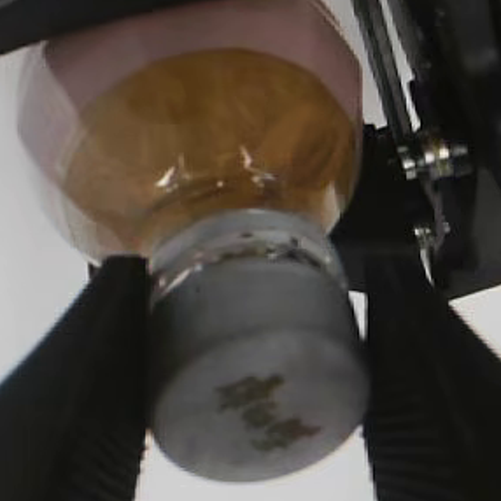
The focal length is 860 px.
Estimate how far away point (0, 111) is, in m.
0.320
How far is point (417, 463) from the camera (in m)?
0.091
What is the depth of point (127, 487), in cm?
10.5
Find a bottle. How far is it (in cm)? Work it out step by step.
Location: (191, 132)
Endpoints: (169, 8), (273, 477)
Size in pixels = √((273 − 169)² + (477 − 8)²) = 480 px
Actual size ≈ 6.7 cm
Depth = focal length × actual size / size in pixels = 860 × 6.7 / 480 = 12.0 cm
